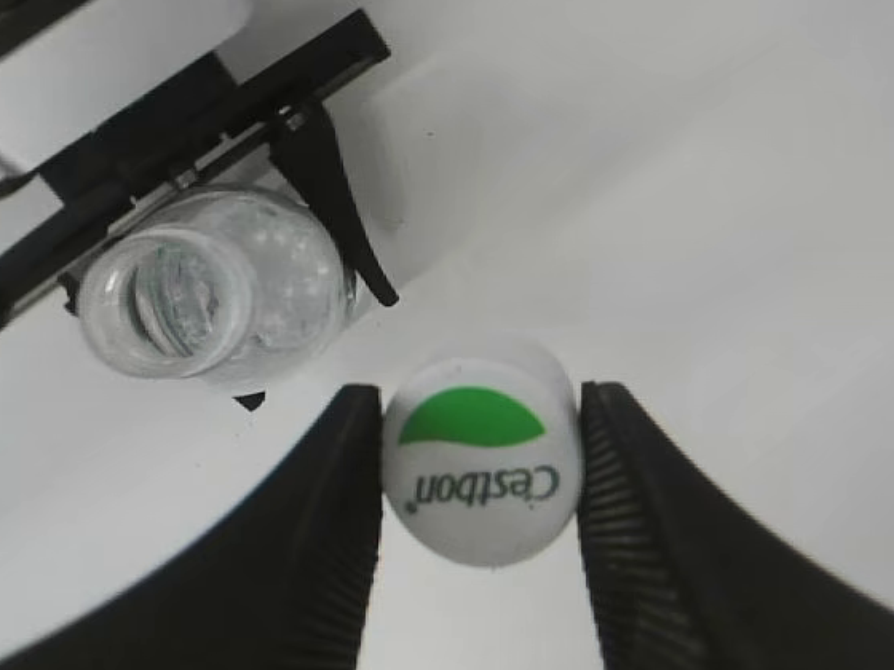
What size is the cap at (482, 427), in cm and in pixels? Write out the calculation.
True size: about 3.0 cm
Edge pixels: (482, 346), (482, 567)
Size in pixels = 567 - 346 = 221 px
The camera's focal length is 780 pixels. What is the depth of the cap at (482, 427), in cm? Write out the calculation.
Depth = focal length * true size / size in pixels = 780 * 3.0 / 221 = 10.6 cm
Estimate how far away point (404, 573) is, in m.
0.325
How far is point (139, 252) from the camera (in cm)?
19.5
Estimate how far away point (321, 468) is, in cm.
9.1
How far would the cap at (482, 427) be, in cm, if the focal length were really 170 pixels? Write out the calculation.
Depth = focal length * true size / size in pixels = 170 * 3.0 / 221 = 2.3 cm
